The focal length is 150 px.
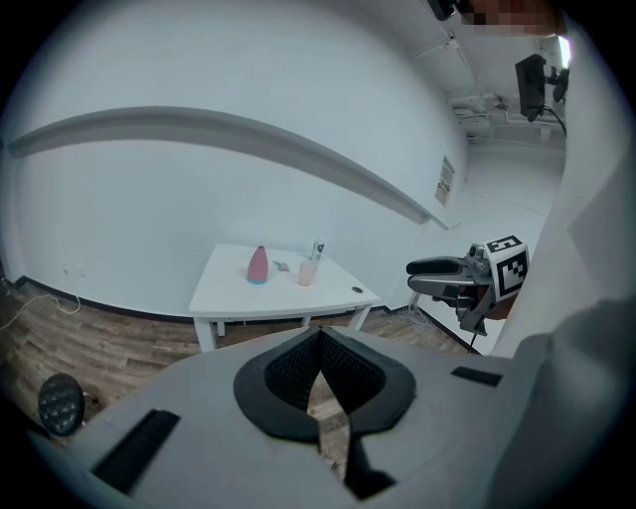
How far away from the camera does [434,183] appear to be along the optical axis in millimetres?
1352

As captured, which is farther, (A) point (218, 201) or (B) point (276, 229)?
(B) point (276, 229)

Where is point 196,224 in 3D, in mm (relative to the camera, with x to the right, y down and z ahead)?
(-746, -184, 754)

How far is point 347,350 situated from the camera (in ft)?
0.25

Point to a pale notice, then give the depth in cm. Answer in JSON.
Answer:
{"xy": [444, 182], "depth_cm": 149.6}

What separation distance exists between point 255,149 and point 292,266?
2.420ft

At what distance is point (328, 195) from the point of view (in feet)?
3.47

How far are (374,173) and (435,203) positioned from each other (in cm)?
110.3

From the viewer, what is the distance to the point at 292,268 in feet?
2.60

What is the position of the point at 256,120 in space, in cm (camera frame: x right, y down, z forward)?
(-31.6, -68.0, 57.9)

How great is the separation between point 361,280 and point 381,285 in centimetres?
39.1

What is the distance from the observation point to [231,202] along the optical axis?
31.66 inches

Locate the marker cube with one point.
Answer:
(506, 267)

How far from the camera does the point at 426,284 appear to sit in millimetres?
196

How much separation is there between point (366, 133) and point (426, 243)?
1.64 meters

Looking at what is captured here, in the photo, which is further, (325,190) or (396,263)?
(396,263)

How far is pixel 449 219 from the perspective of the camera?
179.1 centimetres

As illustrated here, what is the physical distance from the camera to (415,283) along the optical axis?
0.21 metres

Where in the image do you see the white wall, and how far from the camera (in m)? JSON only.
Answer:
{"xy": [200, 190], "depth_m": 0.700}

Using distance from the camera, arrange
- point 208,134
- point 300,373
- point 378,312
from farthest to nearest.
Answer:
1. point 378,312
2. point 208,134
3. point 300,373
